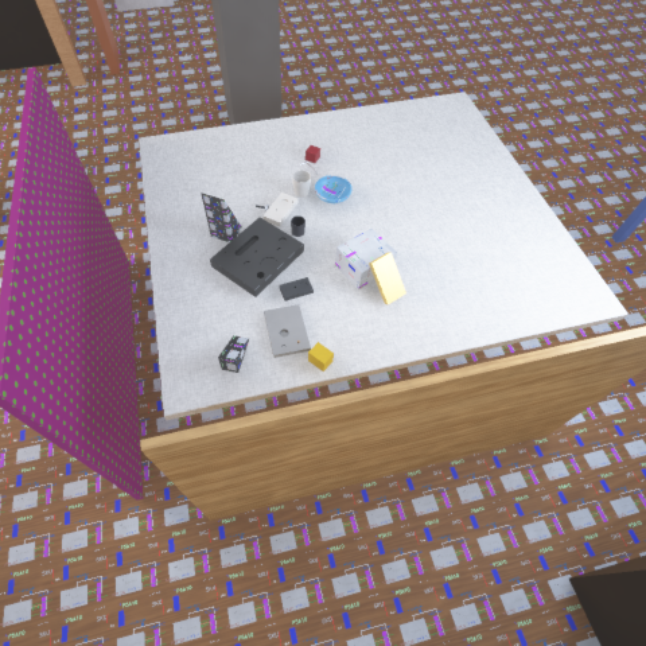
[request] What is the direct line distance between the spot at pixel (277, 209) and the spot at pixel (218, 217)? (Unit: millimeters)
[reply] Approximately 203 mm.
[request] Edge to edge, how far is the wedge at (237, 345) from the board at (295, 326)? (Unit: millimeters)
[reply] Approximately 48 mm.
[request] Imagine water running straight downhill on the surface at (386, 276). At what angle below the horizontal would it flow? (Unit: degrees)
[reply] Approximately 45 degrees.
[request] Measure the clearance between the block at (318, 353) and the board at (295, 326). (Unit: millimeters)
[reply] Approximately 12 mm.
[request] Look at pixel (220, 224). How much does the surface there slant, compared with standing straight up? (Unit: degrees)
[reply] Approximately 0 degrees.
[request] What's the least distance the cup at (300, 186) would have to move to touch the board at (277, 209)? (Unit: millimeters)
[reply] Approximately 21 mm.
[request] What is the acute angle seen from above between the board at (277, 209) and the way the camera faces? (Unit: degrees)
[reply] Approximately 22 degrees.
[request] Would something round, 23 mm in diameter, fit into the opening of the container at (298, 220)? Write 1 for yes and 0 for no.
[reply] 1
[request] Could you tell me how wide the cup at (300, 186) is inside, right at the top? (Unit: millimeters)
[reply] Approximately 53 mm.
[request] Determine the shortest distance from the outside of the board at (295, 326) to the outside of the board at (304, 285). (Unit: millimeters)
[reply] Approximately 26 mm.
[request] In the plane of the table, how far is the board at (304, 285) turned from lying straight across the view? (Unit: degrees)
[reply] Approximately 21 degrees.
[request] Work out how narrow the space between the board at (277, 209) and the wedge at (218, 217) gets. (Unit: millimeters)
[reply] Approximately 67 mm.
